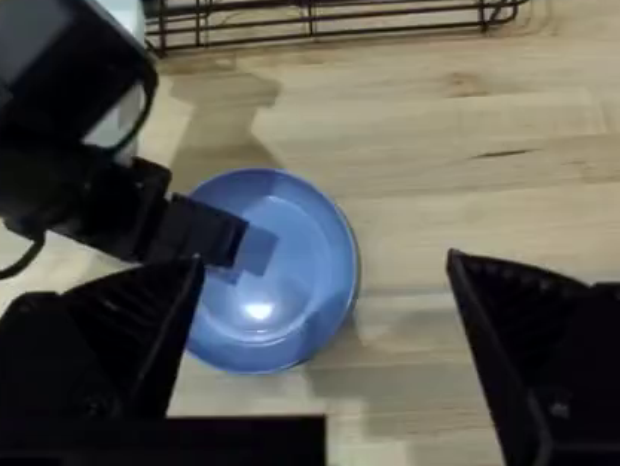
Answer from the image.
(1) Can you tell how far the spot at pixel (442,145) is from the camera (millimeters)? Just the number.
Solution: 501
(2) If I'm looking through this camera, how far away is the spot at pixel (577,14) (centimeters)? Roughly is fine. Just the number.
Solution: 52
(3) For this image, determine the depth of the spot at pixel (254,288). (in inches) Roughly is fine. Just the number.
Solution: 19
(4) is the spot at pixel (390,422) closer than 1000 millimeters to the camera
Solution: Yes
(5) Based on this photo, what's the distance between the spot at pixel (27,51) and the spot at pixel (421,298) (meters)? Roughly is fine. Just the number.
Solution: 0.36
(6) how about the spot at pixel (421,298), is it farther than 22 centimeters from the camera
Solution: Yes
